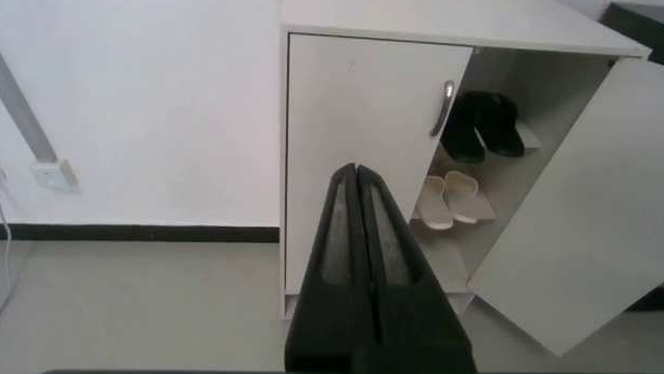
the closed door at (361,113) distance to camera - 46.4 cm
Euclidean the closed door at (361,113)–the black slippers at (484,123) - 29.7 cm
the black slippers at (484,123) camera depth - 64.1 cm
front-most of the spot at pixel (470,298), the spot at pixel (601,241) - the spot at pixel (601,241)
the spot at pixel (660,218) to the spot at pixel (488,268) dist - 31.4 cm
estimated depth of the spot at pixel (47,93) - 68.0 cm
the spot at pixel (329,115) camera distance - 45.8 cm
